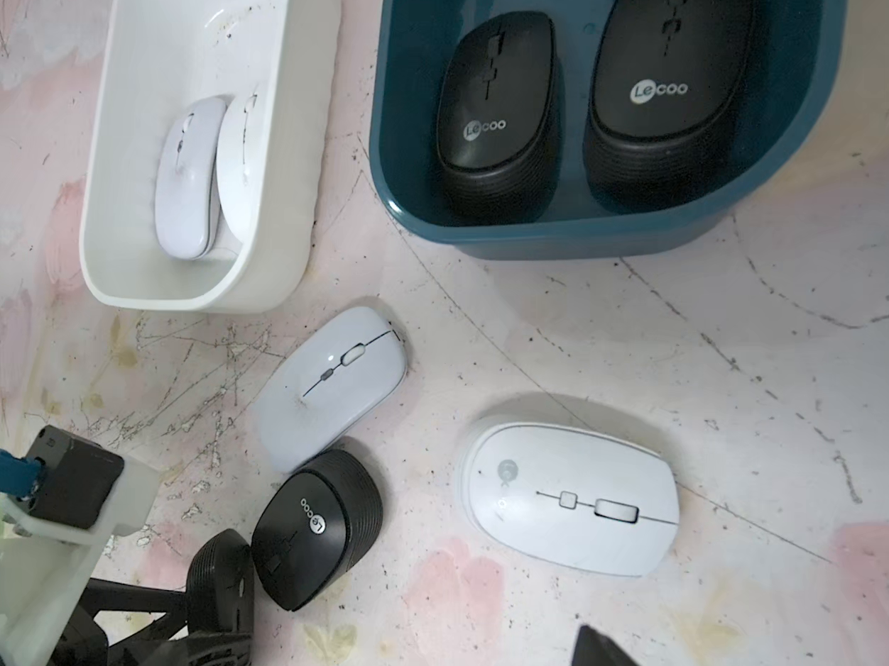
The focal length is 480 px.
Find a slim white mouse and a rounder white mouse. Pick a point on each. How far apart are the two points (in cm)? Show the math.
Slim white mouse: pixel (345, 369), depth ≈ 26.8 cm
Rounder white mouse: pixel (241, 159), depth ≈ 30.4 cm
Difference across the image ≈ 14.4 cm
Depth difference = 30.4 − 26.8 = 3.6 cm
Distance = √(difference across the image² + depth difference²) = √(14.4² + 3.6²) = 14.8 cm
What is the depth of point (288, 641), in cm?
30.0
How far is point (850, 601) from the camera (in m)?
0.181
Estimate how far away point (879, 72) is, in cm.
18.9
